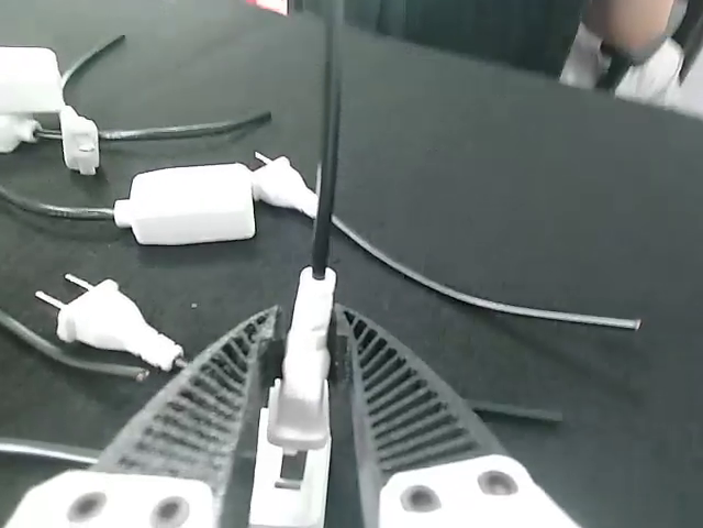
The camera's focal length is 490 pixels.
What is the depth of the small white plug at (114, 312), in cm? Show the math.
True size ≈ 2.0 cm
Endpoints: (104, 349), (121, 292)
Size in the image = √((121 − 104)² + (349 − 292)²) = 59 px
Distance = focal length × true size / size in the image = 490 × 2.0 / 59 = 16.6 cm
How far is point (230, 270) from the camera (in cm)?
18.9
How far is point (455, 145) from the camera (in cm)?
25.1
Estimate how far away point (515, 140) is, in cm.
25.6
